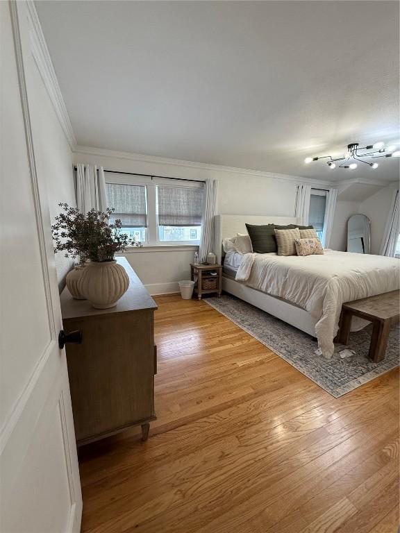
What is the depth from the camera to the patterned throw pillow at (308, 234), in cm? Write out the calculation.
Edge pixels: (300, 234), (317, 233)
Actual size across the view ≈ 28.1 cm
Apparent size = √((317 − 300)² + (234 − 233)²) = 17 px
Focal length ≈ 220 px
Distance from the camera = focal length × actual size / apparent size = 220 × 28.1 / 17 = 363.6 cm
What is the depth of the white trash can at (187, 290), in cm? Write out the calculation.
Edge pixels: (186, 280), (186, 299)
Actual size across the view ≈ 32.7 cm
Apparent size = 299 − 280 = 19 px
Distance from the camera = focal length × actual size / apparent size = 220 × 32.7 / 19 = 378.6 cm
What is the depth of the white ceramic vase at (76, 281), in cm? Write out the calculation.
Edge pixels: (75, 266), (76, 299)
Actual size across the view ≈ 17.3 cm
Apparent size = √((76 − 75)² + (299 − 266)²) = 33 px
Distance from the camera = focal length × actual size / apparent size = 220 × 17.3 / 33 = 115.3 cm
